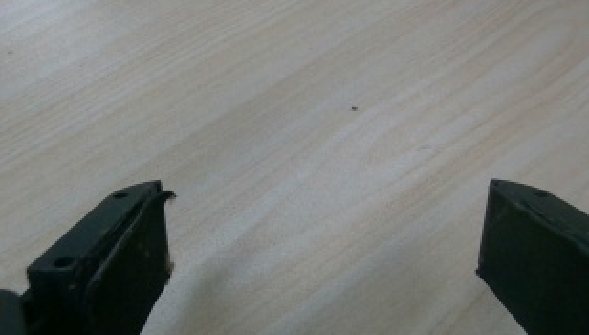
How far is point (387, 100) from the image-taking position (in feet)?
0.488

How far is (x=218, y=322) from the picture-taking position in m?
0.115

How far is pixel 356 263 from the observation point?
12.3 centimetres

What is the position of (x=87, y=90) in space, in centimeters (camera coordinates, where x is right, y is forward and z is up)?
(-7.6, 15.1, 2.8)

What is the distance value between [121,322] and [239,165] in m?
0.072

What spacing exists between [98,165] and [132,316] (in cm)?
7.6

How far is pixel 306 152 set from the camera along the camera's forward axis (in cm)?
14.0

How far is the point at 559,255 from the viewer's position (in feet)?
0.237

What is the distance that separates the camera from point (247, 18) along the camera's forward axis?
167 mm

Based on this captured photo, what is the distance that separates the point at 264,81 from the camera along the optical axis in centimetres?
15.3

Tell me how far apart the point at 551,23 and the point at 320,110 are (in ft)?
0.336

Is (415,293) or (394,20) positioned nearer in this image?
(415,293)

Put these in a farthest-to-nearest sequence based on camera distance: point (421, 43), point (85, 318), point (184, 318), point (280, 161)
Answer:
1. point (421, 43)
2. point (280, 161)
3. point (184, 318)
4. point (85, 318)

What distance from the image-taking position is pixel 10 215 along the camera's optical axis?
12.9 cm

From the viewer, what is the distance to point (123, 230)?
0.247ft

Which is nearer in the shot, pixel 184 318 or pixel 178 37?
pixel 184 318

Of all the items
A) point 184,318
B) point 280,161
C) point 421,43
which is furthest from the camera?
point 421,43

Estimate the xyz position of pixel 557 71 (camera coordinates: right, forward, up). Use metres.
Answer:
(0.098, 0.155, 0.036)

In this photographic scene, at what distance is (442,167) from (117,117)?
0.370ft

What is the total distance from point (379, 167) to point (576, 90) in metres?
0.081

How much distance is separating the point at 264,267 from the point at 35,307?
2.69 inches

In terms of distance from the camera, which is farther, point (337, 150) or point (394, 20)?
point (394, 20)

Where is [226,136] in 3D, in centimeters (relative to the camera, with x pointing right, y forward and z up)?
(-2.3, 14.2, 1.0)
